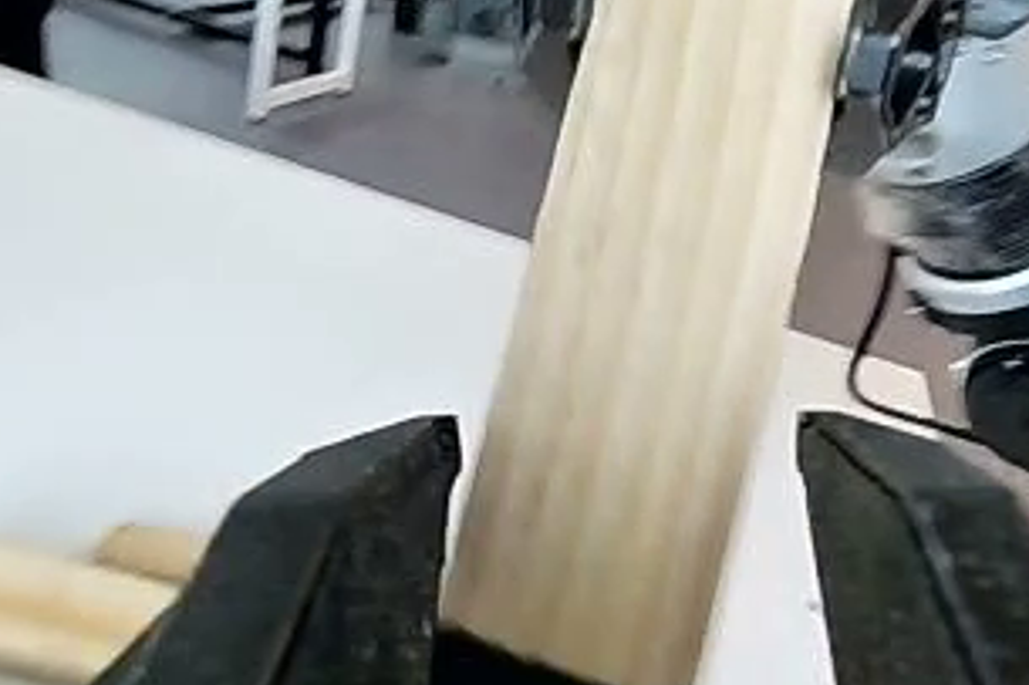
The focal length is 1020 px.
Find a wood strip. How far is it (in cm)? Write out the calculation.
Location: (646, 345)
Edge pixels: (553, 171), (805, 233)
Apparent size = √((805 - 553)² + (233 - 171)²) = 260 px
True size ≈ 3.0 cm
Depth = focal length × true size / apparent size = 1020 × 3.0 / 260 = 11.8 cm
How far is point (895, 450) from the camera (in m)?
0.083
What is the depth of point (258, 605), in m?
0.064
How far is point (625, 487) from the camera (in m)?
0.115
